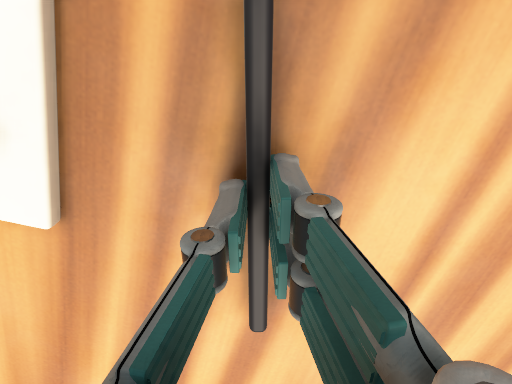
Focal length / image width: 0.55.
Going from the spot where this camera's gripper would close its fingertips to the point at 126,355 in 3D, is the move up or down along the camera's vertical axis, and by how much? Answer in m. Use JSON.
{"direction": "down", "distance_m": 0.024}

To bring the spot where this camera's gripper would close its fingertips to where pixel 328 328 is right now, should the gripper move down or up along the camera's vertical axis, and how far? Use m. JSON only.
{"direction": "down", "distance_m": 0.028}

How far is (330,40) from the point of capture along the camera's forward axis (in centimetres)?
12.2

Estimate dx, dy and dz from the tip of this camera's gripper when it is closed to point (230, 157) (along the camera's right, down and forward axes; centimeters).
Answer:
(-1.4, -2.6, 1.4)

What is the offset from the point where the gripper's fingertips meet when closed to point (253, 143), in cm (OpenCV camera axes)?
(-0.2, -3.0, -0.7)

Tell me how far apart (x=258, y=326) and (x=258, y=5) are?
0.160 m

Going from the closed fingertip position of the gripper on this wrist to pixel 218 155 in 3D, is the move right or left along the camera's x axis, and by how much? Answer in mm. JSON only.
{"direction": "left", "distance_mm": 20}

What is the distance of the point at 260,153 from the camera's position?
12.5 cm

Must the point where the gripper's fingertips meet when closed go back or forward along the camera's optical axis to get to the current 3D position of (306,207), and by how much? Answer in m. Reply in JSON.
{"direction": "back", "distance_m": 0.045}

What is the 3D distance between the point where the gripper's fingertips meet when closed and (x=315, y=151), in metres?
0.042

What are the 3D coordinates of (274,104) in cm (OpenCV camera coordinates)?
(0.9, -4.0, 13.3)

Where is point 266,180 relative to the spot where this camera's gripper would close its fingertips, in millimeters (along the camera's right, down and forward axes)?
(4, -14, 1)

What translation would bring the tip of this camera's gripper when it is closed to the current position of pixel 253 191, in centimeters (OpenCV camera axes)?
(-0.2, -0.9, 0.3)

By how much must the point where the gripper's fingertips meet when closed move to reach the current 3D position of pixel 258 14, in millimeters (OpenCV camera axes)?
(0, -73, -27)

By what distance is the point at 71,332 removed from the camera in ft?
0.644

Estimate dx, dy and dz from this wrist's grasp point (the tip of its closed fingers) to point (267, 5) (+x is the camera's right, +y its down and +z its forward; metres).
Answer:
(0.003, -0.075, -0.028)

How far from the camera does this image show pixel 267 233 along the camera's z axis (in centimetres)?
14.4

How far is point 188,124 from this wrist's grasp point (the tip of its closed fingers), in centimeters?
5.3
